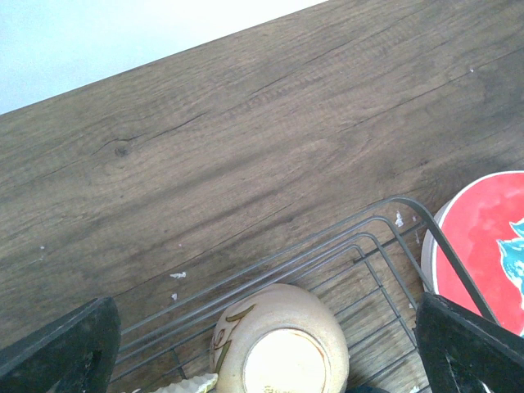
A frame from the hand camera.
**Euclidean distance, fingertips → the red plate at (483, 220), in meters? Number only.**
0.311

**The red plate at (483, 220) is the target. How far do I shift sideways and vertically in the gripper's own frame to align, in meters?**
0.217 to the right; 0.081 down

